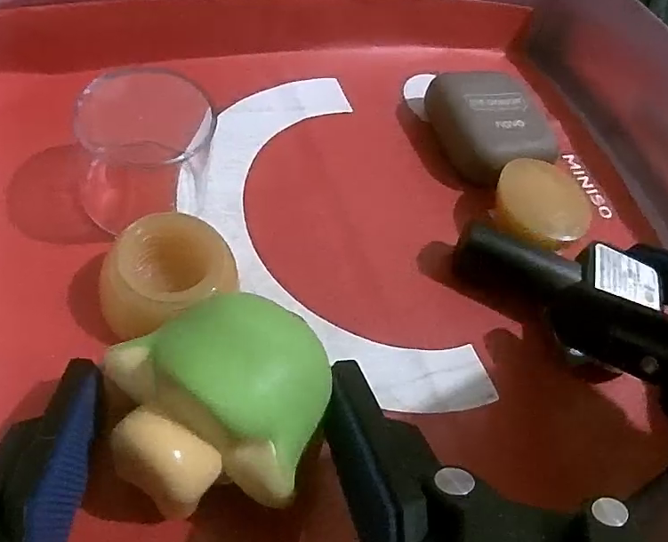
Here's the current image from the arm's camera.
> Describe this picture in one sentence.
A gripper's jaws are around a green and cream toy on a red surface with a white curved marking, near a clear cup, a tan hollow object, a brown rounded case and a black device.
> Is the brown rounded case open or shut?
The brown case is shut.
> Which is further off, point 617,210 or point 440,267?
point 617,210
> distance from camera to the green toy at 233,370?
about 9.3 centimetres
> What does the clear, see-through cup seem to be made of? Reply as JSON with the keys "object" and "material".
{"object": "clear cup", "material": "glass or clear plastic"}
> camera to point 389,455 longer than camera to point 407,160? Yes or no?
no
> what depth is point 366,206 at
about 18.1 centimetres
